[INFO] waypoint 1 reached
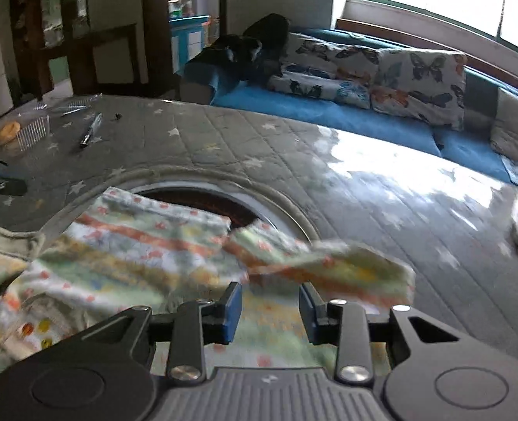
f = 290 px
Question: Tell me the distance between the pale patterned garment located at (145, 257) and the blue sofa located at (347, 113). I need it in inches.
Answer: 52.3

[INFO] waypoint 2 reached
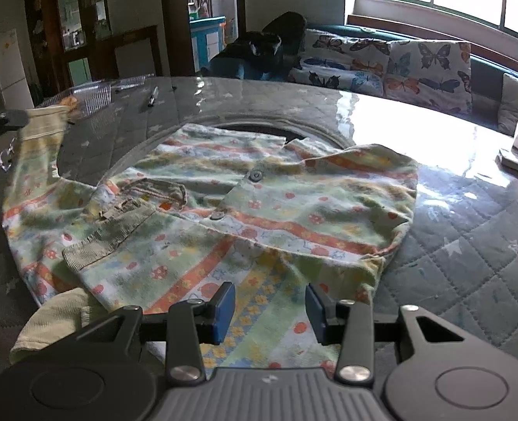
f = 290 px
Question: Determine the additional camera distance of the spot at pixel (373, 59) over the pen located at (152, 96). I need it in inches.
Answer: 38.8

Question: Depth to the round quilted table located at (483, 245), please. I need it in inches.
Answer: 8.7

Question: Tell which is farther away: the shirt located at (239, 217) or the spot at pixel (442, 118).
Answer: spot at pixel (442, 118)

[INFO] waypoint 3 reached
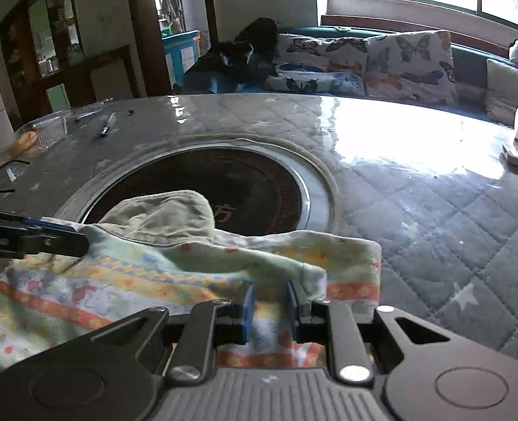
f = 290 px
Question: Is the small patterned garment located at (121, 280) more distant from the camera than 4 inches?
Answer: Yes.

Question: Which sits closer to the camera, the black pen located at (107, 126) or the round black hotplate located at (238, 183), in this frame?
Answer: round black hotplate

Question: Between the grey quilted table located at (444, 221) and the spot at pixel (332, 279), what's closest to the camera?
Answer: spot at pixel (332, 279)

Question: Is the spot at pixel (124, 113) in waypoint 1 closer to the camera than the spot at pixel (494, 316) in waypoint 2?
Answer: No.

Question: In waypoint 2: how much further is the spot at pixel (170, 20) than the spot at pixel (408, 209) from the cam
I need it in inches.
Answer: 77.3

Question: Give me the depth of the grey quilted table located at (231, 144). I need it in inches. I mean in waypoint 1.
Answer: 15.7

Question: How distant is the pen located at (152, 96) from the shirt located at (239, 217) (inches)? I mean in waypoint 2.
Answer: 17.2

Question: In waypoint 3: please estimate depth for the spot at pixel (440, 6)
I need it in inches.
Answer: 63.6

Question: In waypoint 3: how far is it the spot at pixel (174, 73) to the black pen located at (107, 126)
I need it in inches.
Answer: 119.6

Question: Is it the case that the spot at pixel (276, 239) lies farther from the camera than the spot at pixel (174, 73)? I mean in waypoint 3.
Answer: No.

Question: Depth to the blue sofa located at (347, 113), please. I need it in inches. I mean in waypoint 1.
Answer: 52.7

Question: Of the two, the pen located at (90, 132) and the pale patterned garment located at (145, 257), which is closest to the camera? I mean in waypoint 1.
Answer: pale patterned garment

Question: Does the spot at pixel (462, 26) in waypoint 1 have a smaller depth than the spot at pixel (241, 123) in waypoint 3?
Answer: No.

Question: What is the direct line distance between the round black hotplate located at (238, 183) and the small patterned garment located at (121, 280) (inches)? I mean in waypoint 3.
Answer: 6.1

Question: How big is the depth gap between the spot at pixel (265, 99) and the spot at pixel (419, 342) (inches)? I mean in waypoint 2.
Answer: 17.8

